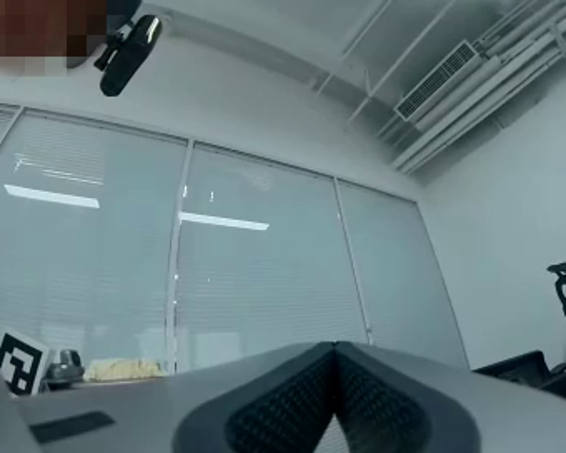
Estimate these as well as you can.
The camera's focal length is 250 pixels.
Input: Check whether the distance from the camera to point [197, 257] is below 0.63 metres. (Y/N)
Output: N
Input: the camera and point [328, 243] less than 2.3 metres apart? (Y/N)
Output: Y
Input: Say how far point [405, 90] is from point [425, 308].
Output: roughly 2.32 metres
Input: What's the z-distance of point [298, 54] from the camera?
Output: roughly 2.03 metres
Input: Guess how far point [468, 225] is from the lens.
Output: roughly 2.06 metres
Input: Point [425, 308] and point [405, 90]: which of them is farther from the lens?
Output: point [405, 90]
